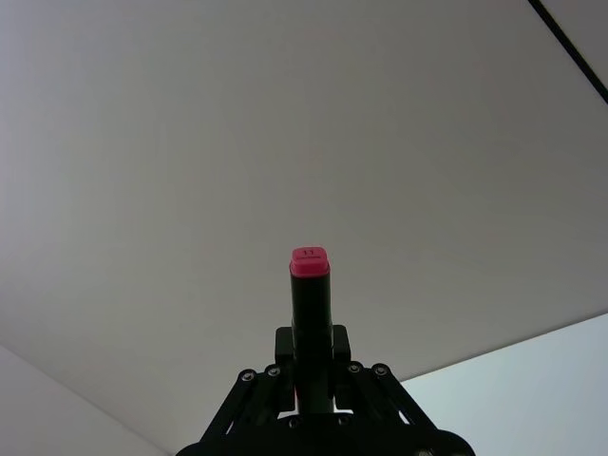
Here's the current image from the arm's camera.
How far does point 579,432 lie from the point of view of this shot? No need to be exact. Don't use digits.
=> twenty-eight centimetres
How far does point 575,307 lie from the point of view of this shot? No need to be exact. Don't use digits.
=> thirty-two centimetres
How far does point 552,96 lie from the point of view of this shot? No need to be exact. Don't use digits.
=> twenty-three centimetres
